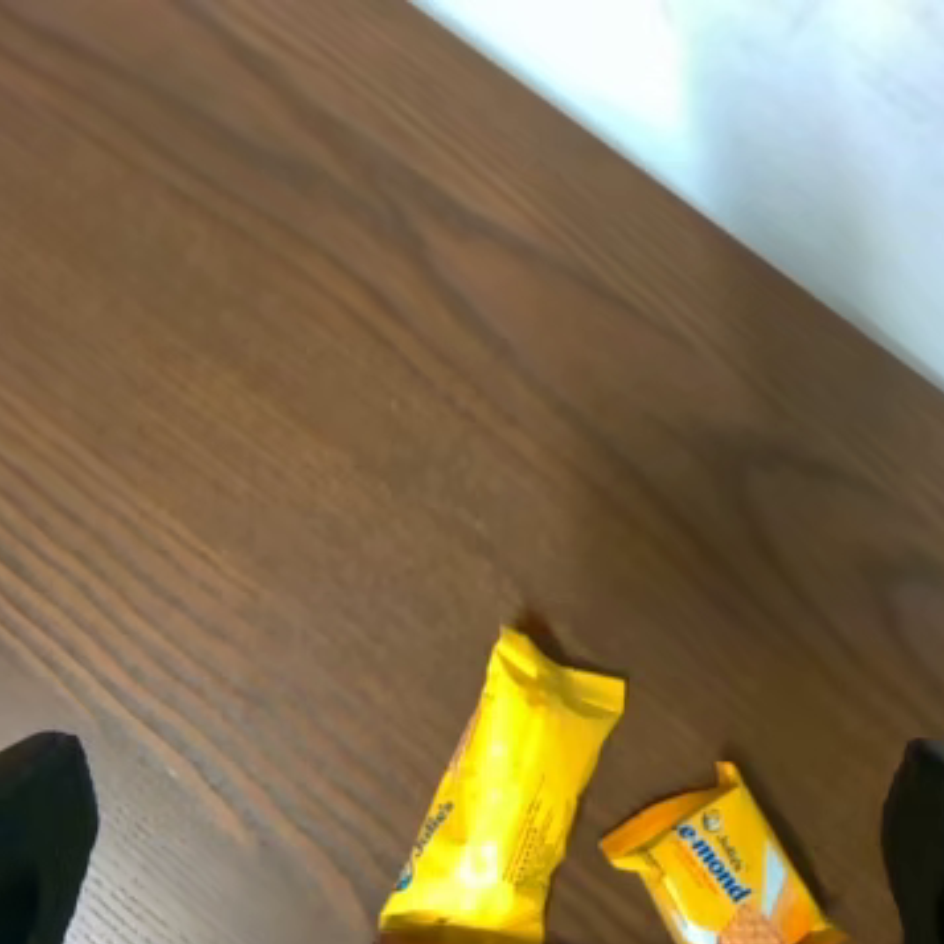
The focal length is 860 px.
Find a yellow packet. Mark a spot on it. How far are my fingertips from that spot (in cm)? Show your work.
Where the fingertips would meet: pixel (474, 780), depth ≈ 9.5 cm
Yellow packet: pixel (466, 900), depth ≈ 30.9 cm
Ahead = object depth - fingertip depth = 30.9 - 9.5 = 21.4 cm
Right of the fingertips ≈ -0.5 cm
Down from the fingertips ≈ 11.9 cm
Straight-line distance = √(ahead² + right² + down²) = √(21.4² + (-0.5)² + 11.9²) = 24.5 cm
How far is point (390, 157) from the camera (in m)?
0.413
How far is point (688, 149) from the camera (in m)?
0.416
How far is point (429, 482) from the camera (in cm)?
37.4
